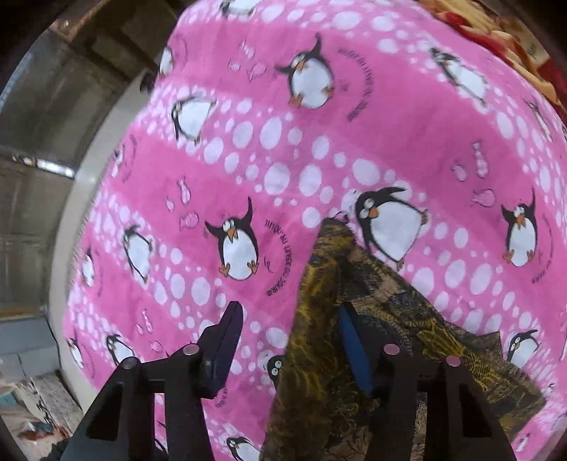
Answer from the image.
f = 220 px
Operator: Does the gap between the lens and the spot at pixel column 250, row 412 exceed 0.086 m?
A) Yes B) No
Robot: A)
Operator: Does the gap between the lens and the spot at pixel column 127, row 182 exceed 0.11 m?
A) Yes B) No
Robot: A)
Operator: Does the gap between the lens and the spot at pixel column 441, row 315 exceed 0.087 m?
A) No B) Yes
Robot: B)
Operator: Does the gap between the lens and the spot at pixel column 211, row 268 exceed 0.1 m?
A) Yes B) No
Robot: A)
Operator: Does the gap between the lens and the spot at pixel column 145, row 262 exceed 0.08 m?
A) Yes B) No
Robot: A)
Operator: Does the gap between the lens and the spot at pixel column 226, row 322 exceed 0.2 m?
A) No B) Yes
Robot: A)
